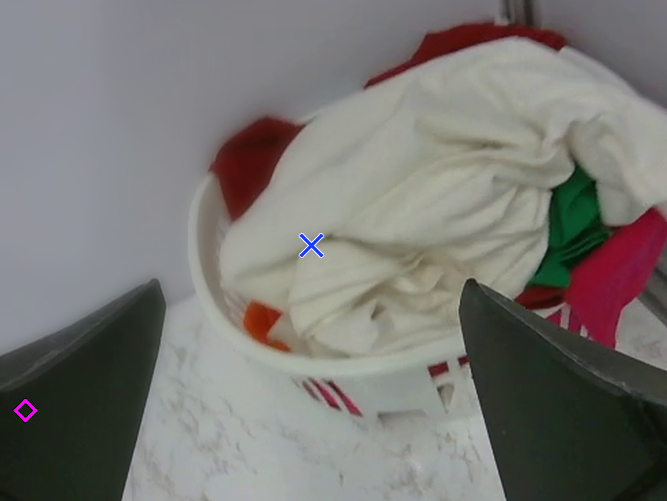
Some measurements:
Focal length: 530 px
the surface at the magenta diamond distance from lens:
8.1 centimetres
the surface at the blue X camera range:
38.7 centimetres
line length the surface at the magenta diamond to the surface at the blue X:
30.9 centimetres
